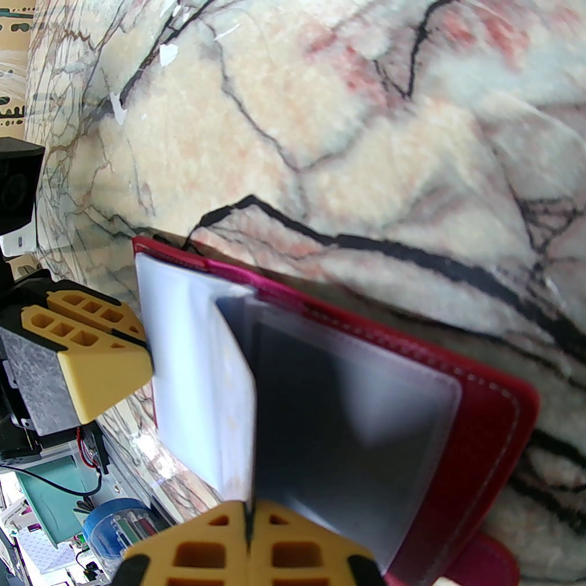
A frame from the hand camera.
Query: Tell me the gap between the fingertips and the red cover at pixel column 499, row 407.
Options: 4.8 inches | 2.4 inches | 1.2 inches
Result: 2.4 inches
